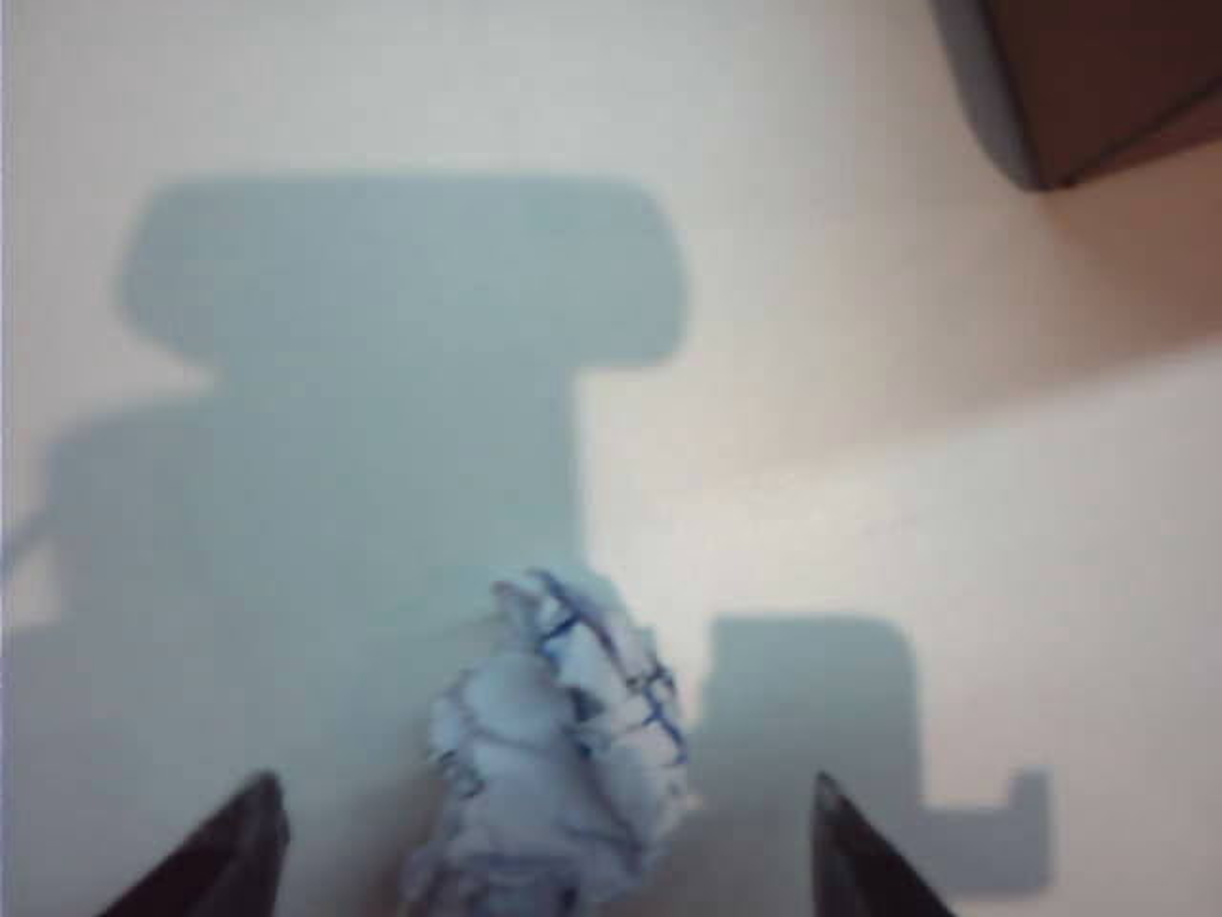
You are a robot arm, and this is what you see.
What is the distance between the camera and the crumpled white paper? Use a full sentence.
In camera coordinates, the crumpled white paper has a depth of 4.6 inches.
